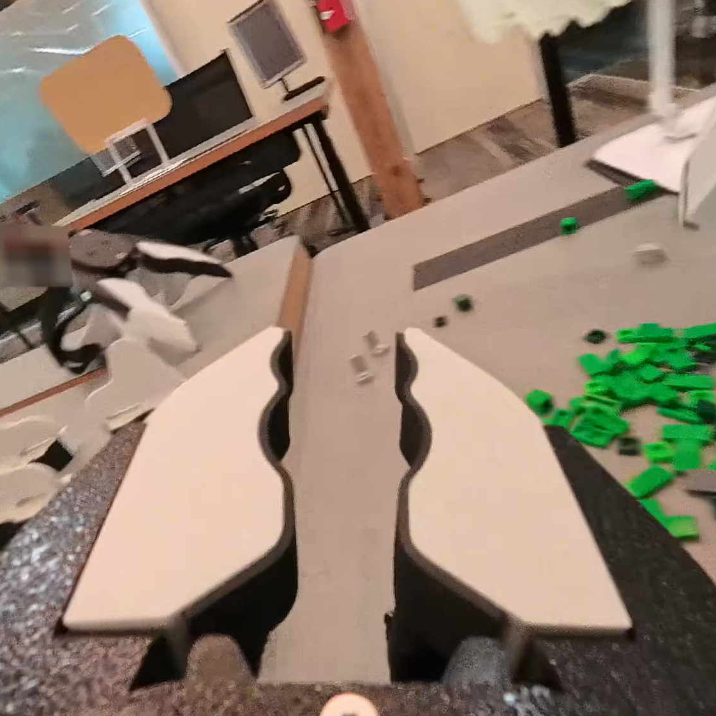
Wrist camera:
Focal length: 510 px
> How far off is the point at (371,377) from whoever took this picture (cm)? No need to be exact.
32 centimeters or so.
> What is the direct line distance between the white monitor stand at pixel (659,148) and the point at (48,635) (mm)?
Somewhere around 495 millimeters.
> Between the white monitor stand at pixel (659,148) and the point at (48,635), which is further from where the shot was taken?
I think the white monitor stand at pixel (659,148).
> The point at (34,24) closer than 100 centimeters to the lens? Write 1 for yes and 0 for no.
0
